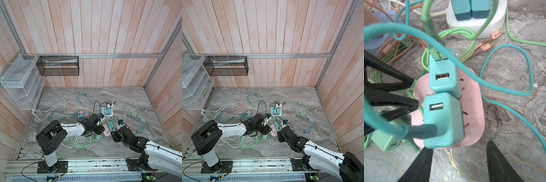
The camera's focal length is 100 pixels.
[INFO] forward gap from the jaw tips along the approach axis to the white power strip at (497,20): 115 millimetres.
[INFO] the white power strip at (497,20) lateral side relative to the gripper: Right.
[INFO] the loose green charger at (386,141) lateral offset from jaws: Left: 96 millimetres.
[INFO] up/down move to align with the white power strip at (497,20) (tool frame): Up: 105 millimetres.
